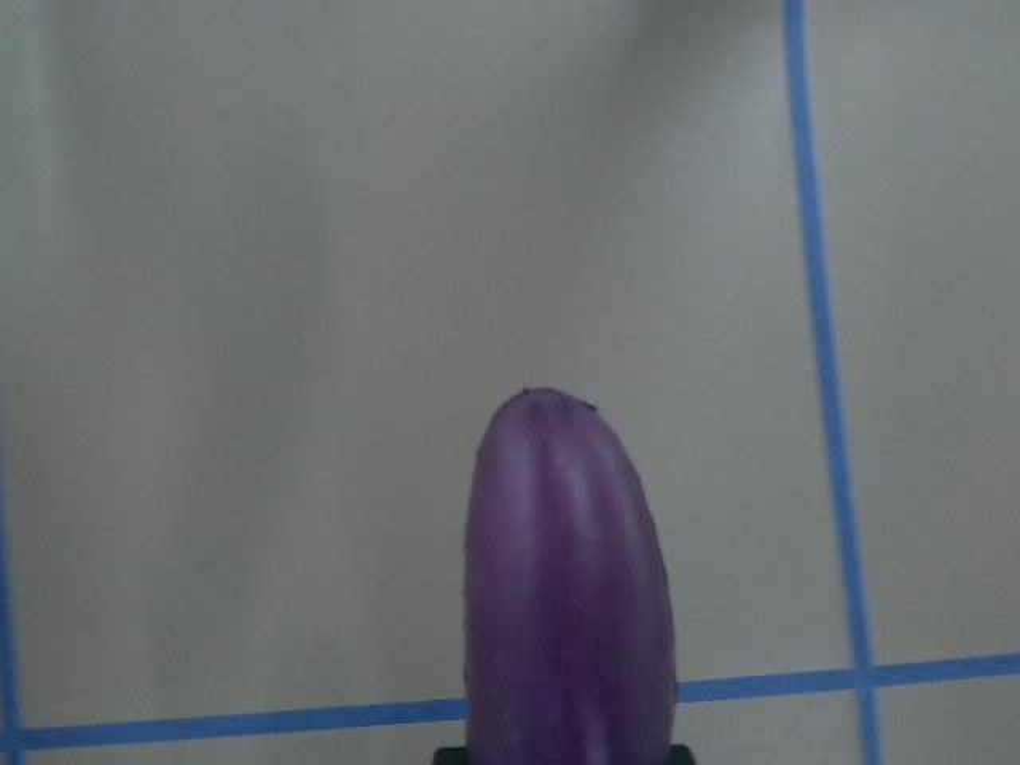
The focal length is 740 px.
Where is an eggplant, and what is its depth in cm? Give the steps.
Position in the image: (568, 617)
Edge pixels: (466, 576), (665, 576)
Size in pixels = 665 − 466 = 199 px
Real size ≈ 3.8 cm
Distance from the camera = focal length × real size / size in pixels = 740 × 3.8 / 199 = 14.1 cm
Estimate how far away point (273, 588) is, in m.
0.344
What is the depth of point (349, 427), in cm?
34.7
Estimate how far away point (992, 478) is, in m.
0.356
